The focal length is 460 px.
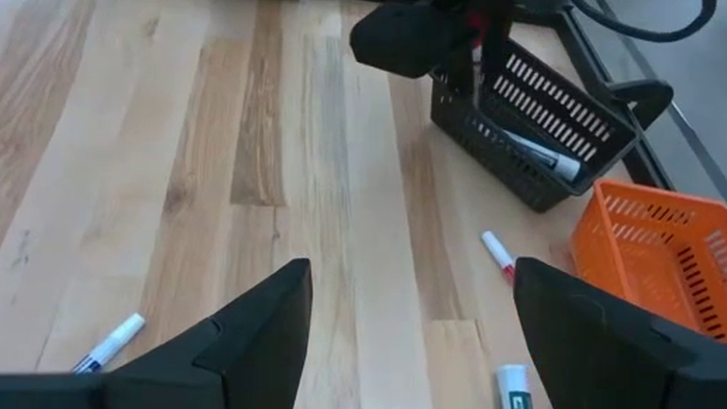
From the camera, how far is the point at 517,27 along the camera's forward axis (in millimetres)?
540

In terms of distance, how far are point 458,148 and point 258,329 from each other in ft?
1.161

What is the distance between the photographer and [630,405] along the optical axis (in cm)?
6.6

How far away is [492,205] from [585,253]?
7.8 centimetres

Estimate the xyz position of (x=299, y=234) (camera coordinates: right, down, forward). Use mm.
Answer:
(-45, 21, 324)

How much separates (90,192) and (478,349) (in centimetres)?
28.1

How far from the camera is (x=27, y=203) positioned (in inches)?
11.77

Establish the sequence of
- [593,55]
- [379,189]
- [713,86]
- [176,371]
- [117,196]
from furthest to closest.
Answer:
[713,86]
[593,55]
[379,189]
[117,196]
[176,371]

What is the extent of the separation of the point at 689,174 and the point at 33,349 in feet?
7.146

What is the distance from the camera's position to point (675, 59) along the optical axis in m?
2.316

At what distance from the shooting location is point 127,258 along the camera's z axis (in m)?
0.291

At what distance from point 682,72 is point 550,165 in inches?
96.71

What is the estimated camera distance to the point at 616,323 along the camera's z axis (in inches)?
2.78

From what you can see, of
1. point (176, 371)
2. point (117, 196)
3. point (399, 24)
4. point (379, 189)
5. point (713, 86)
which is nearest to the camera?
point (176, 371)

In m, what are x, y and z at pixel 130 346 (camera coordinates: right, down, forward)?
(-0.132, 0.080, 0.262)

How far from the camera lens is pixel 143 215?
1.017 ft

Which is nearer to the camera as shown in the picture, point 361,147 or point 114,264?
point 114,264

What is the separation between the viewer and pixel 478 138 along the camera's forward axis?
381mm

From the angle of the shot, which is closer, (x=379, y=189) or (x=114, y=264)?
(x=114, y=264)

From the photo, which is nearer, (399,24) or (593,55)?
(399,24)

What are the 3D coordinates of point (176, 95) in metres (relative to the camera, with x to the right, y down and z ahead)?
(-0.155, -0.091, 0.378)

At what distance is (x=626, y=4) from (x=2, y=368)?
3.140m

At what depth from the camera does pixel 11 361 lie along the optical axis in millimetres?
246
